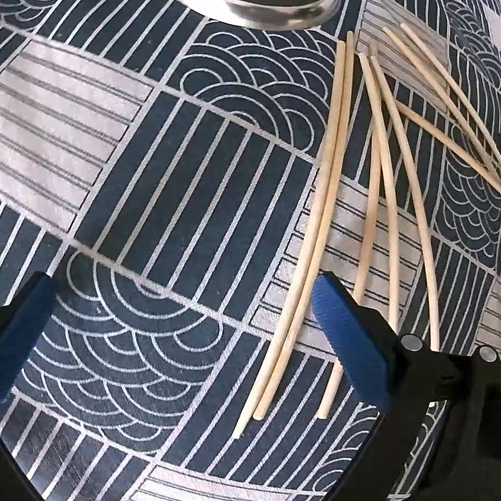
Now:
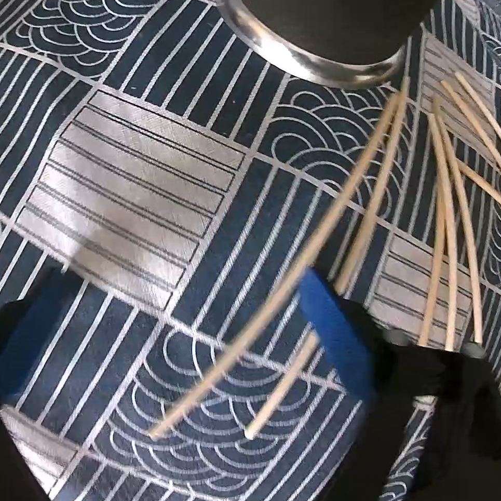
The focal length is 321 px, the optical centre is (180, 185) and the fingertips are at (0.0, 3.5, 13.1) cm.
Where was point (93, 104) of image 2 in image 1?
[25, 51]
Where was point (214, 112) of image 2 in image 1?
[129, 51]
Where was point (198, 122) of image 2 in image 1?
[112, 60]
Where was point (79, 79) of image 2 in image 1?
[16, 32]
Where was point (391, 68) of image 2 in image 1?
[324, 13]
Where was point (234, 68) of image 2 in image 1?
[154, 14]
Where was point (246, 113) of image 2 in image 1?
[159, 52]
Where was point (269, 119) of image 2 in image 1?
[181, 56]
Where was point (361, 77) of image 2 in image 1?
[291, 21]
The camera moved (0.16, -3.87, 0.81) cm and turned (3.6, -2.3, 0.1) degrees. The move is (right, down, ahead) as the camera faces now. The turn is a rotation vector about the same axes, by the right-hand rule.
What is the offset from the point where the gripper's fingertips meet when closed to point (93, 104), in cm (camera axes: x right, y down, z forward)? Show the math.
Match in image 1: (25, 51)
Lens distortion: too large to triangulate
Estimated depth ≈ 13.9 cm
Right of the camera ≈ -4.0 cm
Down from the camera ≈ -3.7 cm
From the fingertips = (right, down, depth) − fingertips = (-4.0, -3.7, 13.9) − (0.0, 3.5, 13.1) = (-4.0, -7.2, 0.8) cm
If I closed now, would that point be between the fingertips? no
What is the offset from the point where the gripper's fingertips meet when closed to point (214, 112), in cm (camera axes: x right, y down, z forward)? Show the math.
Match in image 1: (129, 51)
Lens distortion: too large to triangulate
Estimated depth ≈ 13.7 cm
Right of the camera = (x − centre x) × depth ÷ focal length = (214 − 180) × 13.7 ÷ 321 = 1.5 cm
Down from the camera = (y − centre y) × depth ÷ focal length = (112 − 185) × 13.7 ÷ 321 = -3.1 cm
From the fingertips = (right, down, depth) − fingertips = (1.5, -3.1, 13.7) − (0.0, 3.5, 13.1) = (1.5, -6.6, 0.6) cm
If I closed now, would that point be between the fingertips? no
